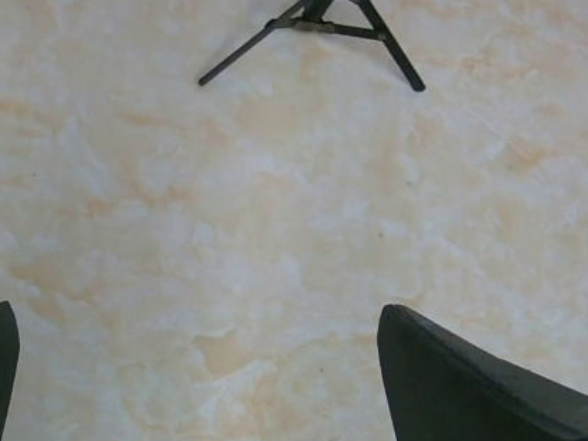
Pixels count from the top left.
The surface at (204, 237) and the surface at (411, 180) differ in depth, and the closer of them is the surface at (204, 237).
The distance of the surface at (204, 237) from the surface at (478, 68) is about 30 cm.
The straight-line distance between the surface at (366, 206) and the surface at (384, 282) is 6 cm.
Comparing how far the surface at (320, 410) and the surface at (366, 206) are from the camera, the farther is the surface at (366, 206).
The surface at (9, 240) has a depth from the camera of 35 cm.
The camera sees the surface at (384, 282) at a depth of 45 cm.
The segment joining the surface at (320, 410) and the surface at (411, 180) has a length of 19 cm.
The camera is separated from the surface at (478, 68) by 56 cm.
